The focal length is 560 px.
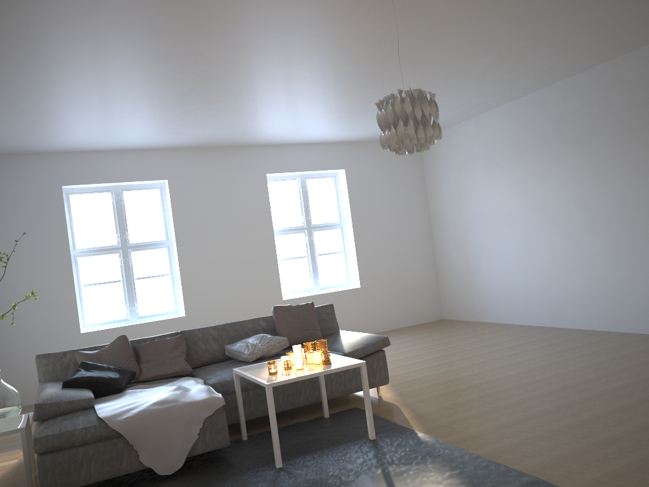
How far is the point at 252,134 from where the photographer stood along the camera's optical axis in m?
6.83

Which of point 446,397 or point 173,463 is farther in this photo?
point 446,397

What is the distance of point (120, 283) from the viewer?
6932 millimetres

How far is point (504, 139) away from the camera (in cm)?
709

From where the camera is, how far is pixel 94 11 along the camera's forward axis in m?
3.26

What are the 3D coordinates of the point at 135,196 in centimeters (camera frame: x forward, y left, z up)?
(707, 238, 70)

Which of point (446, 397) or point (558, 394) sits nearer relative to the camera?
point (558, 394)

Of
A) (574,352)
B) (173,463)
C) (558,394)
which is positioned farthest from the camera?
(574,352)

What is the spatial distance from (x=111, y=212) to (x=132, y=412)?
4.13m

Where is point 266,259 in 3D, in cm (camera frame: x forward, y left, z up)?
(749, 77, -9)

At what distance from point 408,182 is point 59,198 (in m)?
4.81

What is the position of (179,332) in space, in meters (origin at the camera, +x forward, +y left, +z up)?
(4.70, 1.22, -0.67)

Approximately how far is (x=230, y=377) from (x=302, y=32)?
8.26 feet

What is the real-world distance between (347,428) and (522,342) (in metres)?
2.99

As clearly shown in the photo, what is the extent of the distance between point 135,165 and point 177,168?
0.51 metres

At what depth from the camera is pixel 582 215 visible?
6196 millimetres

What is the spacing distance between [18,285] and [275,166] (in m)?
3.42

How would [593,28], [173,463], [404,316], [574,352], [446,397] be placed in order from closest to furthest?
[173,463] < [446,397] < [593,28] < [574,352] < [404,316]

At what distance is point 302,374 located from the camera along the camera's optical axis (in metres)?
3.45

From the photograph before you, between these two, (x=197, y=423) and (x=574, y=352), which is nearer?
(x=197, y=423)

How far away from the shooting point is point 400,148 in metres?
3.16

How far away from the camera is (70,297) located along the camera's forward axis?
6.45m

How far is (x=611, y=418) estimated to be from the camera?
3421 mm
